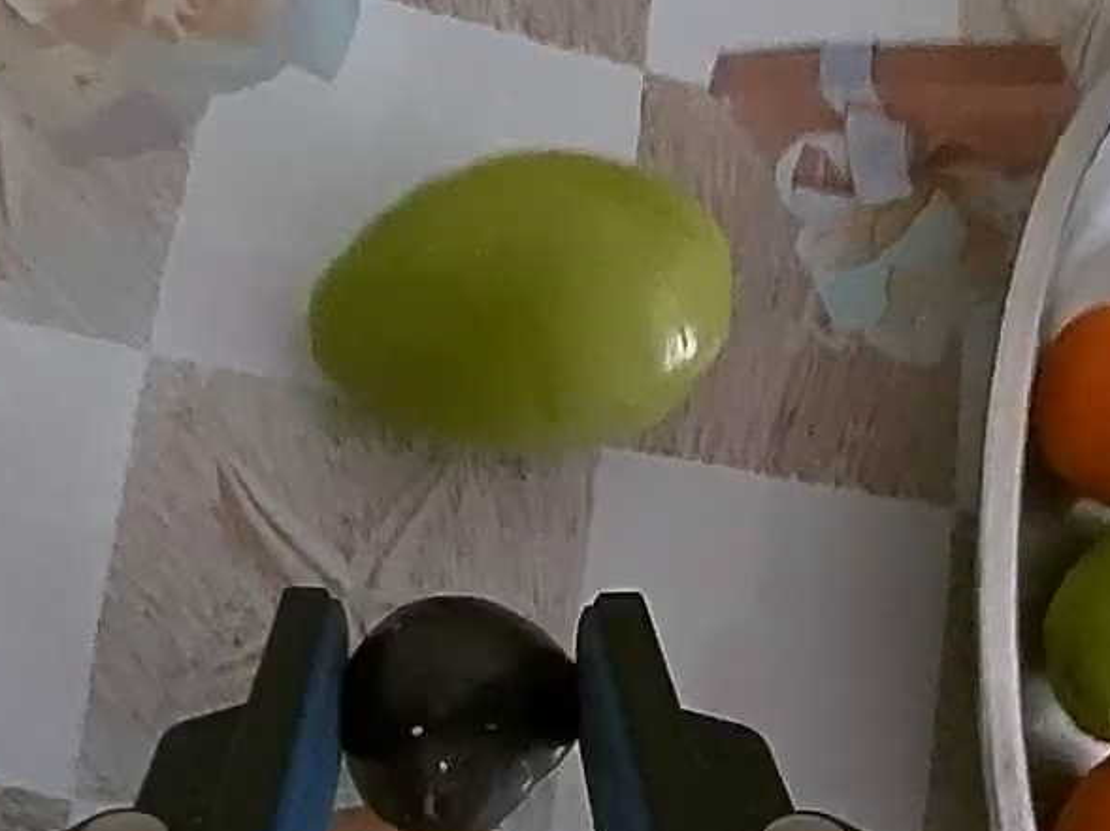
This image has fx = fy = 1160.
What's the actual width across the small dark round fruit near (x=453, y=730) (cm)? Best guess: 2.6 centimeters.
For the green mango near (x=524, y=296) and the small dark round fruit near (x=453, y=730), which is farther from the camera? Farther: the green mango
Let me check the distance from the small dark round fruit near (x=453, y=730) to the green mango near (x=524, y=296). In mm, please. It's about 50 millimeters.
